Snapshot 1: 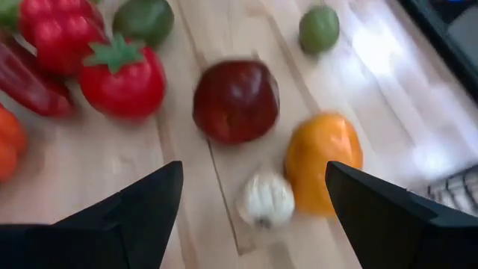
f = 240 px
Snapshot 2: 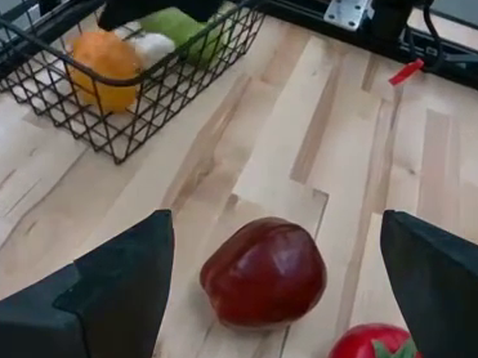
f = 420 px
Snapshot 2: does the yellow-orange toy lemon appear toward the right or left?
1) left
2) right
1)

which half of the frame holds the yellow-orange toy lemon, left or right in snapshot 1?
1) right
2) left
1)

